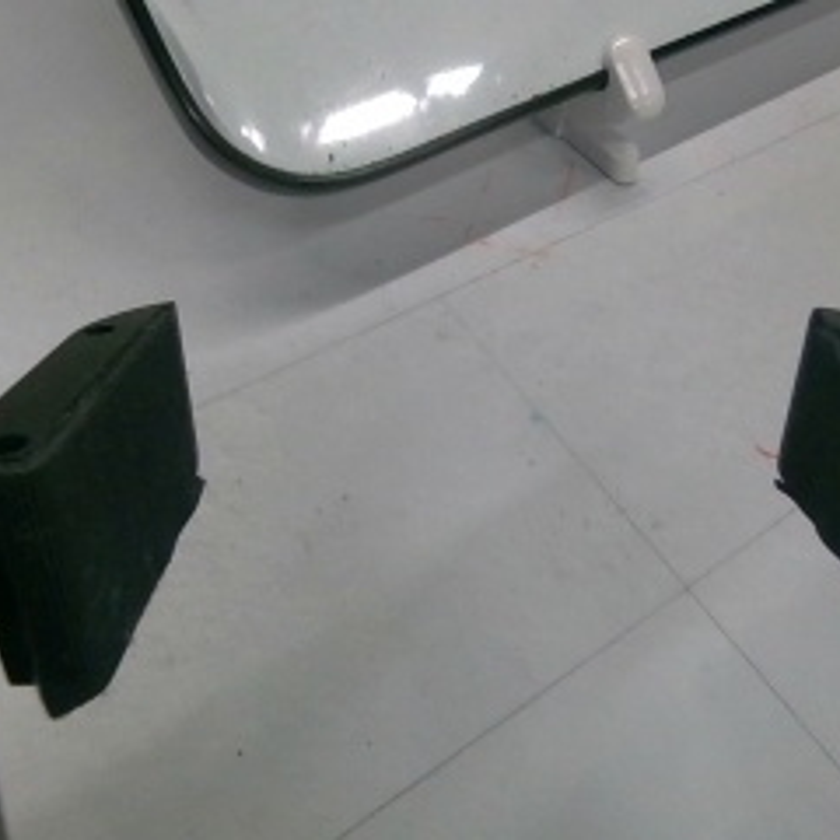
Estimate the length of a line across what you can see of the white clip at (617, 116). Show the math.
True size ~ 3.0 cm
Opposite edges: (583, 151), (657, 77)
Size in the image = sqrt((657 - 583)**2 + (151 - 77)**2) = 105 px
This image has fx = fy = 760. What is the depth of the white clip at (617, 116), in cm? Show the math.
Depth = focal length * true size / size in the image = 760 * 3.0 / 105 = 21.7 cm
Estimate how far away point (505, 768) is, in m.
0.136
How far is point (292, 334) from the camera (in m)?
0.187
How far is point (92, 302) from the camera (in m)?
0.190
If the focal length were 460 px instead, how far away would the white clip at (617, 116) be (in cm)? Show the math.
Depth = focal length * true size / size in the image = 460 * 3.0 / 105 = 13.1 cm
